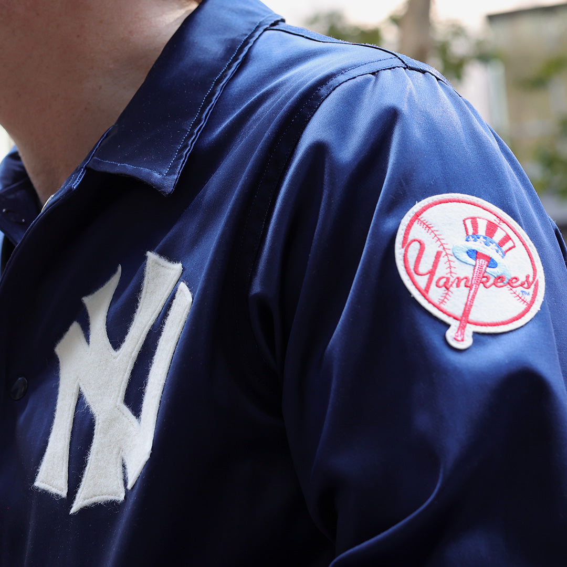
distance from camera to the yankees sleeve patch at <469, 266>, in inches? 20.5 inches
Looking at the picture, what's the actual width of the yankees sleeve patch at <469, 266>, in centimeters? 8.0 centimeters
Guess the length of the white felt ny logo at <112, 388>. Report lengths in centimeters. 15.2 centimeters
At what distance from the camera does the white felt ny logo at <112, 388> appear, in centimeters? 59.8 centimeters
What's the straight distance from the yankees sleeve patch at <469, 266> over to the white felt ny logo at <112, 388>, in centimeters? 21.5 centimeters
